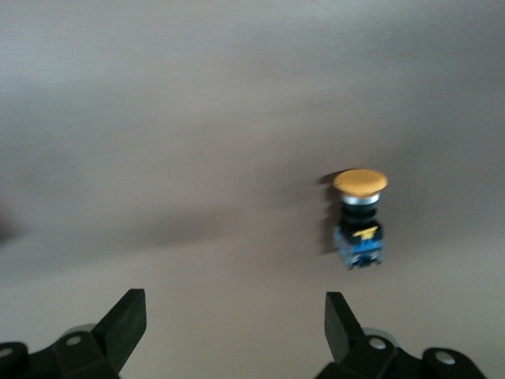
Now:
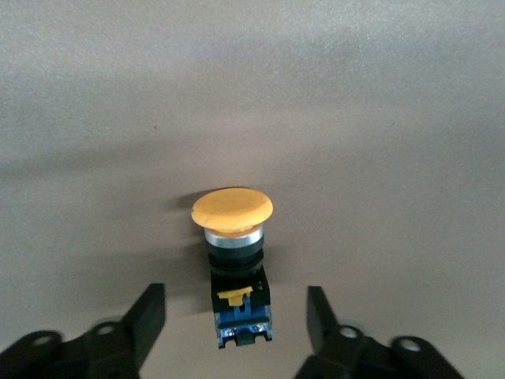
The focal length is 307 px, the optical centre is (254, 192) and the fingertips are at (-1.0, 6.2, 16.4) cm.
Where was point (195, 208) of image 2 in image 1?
[336, 181]
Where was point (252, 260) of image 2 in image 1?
[371, 213]
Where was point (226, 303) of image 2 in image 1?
[358, 238]
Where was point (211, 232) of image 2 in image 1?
[347, 195]
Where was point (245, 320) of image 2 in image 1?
[366, 250]
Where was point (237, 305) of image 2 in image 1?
[366, 239]
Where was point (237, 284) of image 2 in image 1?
[364, 227]
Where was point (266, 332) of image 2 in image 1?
[377, 258]
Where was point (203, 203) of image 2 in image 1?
[341, 177]
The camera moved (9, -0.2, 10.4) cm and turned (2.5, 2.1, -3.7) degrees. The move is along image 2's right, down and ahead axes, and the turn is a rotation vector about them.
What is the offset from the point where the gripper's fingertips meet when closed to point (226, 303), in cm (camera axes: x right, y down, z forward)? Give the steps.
Same point in image 1: (358, 238)
Lens distortion: small
Corrected for the turn = (358, 238) rotated by (-2.5, -2.1, 3.7) degrees = (343, 257)
Parallax in x = 343 - 226 = 117 px
Pixels from centre = 343 - 254 = 89 px
Depth = (focal length · move right - pixels from centre · move ahead) / parallax = (307 · 9 - 89 · 10.4) / 117 = (2763 - 925.6) / 117 = 1837.4 / 117 = 15.7 cm
Right of the camera = (x - centre x) · depth / focal length = (226 - 254) · 15.7 / 307 = -1.4 cm
Down from the camera = (y - centre y) · depth / focal length = (303 - 192) · 15.7 / 307 = 5.7 cm
Offset = (right, down, depth) - fingertips = (-1.4, 5.7, 15.7) - (-1.0, 6.2, 16.4) = (-0.4, -0.5, -0.7) cm
Between the fingers? yes
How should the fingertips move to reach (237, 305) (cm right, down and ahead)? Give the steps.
Same point in image 1: (366, 239)
Lens distortion: small
Corrected for the turn = (366, 239) rotated by (-2.5, -2.1, 3.7) degrees = (351, 259)
Parallax in x = 351 - 237 = 114 px
Pixels from centre = 351 - 254 = 97 px
Depth = (focal length · move right - pixels from centre · move ahead) / parallax = (307 · 9 - 97 · 10.4) / 114 = (2763 - 1008.8) / 114 = 1754.2 / 114 = 15.4 cm
Right of the camera = (x - centre x) · depth / focal length = (237 - 254) · 15.4 / 307 = -0.9 cm
Down from the camera = (y - centre y) · depth / focal length = (305 - 192) · 15.4 / 307 = 5.7 cm
Offset = (right, down, depth) - fingertips = (-0.9, 5.7, 15.4) - (-1.0, 6.2, 16.4) = (0.1, -0.5, -1.0) cm
Between the fingers? yes
